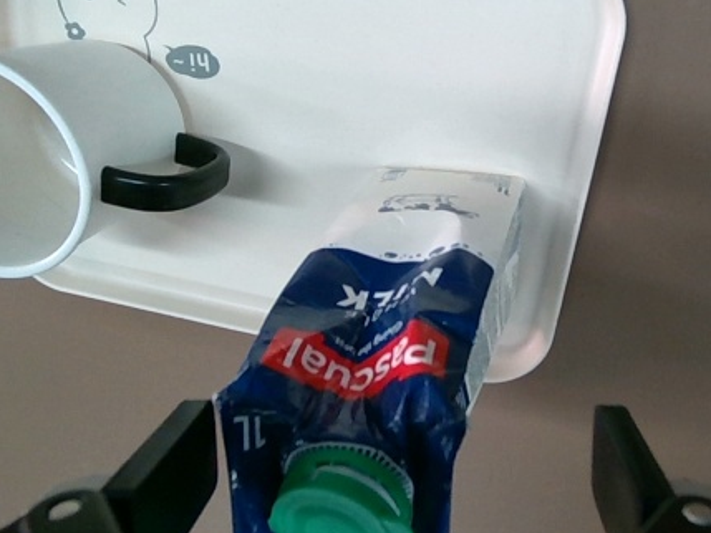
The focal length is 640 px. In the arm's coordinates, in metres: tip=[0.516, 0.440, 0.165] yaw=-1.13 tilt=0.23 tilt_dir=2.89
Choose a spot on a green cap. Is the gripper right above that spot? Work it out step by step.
Green cap: pixel (340, 517)
Going straight down, the gripper lands at: (411, 421)
Gap right in the image ≈ -0.010 m
Gap up in the image ≈ -0.004 m
Image right, in the arm's axes = (cos(yaw), sin(yaw)) = (cos(-1.13), sin(-1.13)) = (0.427, -0.904)
Image up, in the arm's axes = (-sin(yaw), cos(yaw)) = (0.904, 0.427)
Move = gap right × image right + gap up × image up = -0.010 × (0.427, -0.904) + (-0.004) × (0.904, 0.427) = (-0.008, 0.007) m
Target = tip + move = (0.516, 0.440) + (-0.008, 0.007) = (0.508, 0.447) m
Length of the move = √((-0.008)² + 0.007²) = 0.011 m
Lined up (within 0.02 m)? 0.011 < 0.02, so yes
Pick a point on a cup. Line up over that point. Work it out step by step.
Cup: pixel (38, 134)
Going straight down, the gripper lands at: (411, 421)
Gap right in the image ≈ -0.221 m
Gap up in the image ≈ 0.040 m
Image right, in the arm's axes = (cos(yaw), sin(yaw)) = (cos(-1.13), sin(-1.13)) = (0.427, -0.904)
Image up, in the arm's axes = (-sin(yaw), cos(yaw)) = (0.904, 0.427)
Move = gap right × image right + gap up × image up = -0.221 × (0.427, -0.904) + 0.040 × (0.904, 0.427) = (-0.058, 0.217) m
Target = tip + move = (0.516, 0.440) + (-0.058, 0.217) = (0.458, 0.657) m
Length of the move = √((-0.058)² + 0.217²) = 0.225 m
Lined up already (within 0.02 m)? 0.225 ≥ 0.02, so no
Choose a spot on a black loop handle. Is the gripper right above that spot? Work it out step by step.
Black loop handle: pixel (126, 189)
Going straight down, the gripper lands at: (411, 421)
Gap right in the image ≈ -0.132 m
Gap up in the image ≈ 0.032 m
Image right, in the arm's axes = (cos(yaw), sin(yaw)) = (cos(-1.13), sin(-1.13)) = (0.427, -0.904)
Image up, in the arm's axes = (-sin(yaw), cos(yaw)) = (0.904, 0.427)
Move = gap right × image right + gap up × image up = -0.132 × (0.427, -0.904) + 0.032 × (0.904, 0.427) = (-0.027, 0.133) m
Target = tip + move = (0.516, 0.440) + (-0.027, 0.133) = (0.489, 0.573) m
Length of the move = √((-0.027)² + 0.133²) = 0.136 m
Lined up (within 0.02 m)? 0.136 ≥ 0.02, so no
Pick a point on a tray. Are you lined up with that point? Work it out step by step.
Tray: pixel (340, 45)
Going straight down, the gripper lands at: (411, 421)
Gap right in the image ≈ -0.065 m
Gap up in the image ≈ 0.083 m
Image right, in the arm's axes = (cos(yaw), sin(yaw)) = (cos(-1.13), sin(-1.13)) = (0.427, -0.904)
Image up, in the arm's axes = (-sin(yaw), cos(yaw)) = (0.904, 0.427)
Move = gap right × image right + gap up × image up = -0.065 × (0.427, -0.904) + 0.083 × (0.904, 0.427) = (0.047, 0.094) m
Target = tip + move = (0.516, 0.440) + (0.047, 0.094) = (0.563, 0.534) m
Length of the move = √(0.047² + 0.094²) = 0.105 m
Lined up (within 0.02 m)? 0.105 ≥ 0.02, so no
